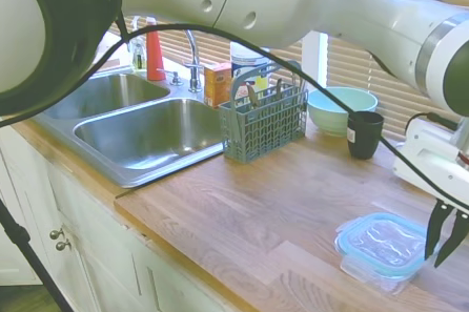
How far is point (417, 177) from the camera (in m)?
0.544
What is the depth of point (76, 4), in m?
0.210
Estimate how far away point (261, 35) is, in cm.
30.4
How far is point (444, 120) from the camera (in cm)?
51.7
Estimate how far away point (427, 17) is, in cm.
41.9
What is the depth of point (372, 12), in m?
0.437
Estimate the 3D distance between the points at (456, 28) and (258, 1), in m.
0.204
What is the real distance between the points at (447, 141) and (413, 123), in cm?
5.5
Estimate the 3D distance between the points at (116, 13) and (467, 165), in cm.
40.9
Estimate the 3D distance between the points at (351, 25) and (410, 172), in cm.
21.6
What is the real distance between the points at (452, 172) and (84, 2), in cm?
44.2
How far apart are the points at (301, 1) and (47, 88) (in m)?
0.172
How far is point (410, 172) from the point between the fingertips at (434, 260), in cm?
13.1
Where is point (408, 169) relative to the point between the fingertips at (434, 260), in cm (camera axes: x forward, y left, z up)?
-2.6, 4.5, 12.6
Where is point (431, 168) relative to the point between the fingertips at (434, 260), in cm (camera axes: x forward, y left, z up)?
-4.8, 2.2, 12.7
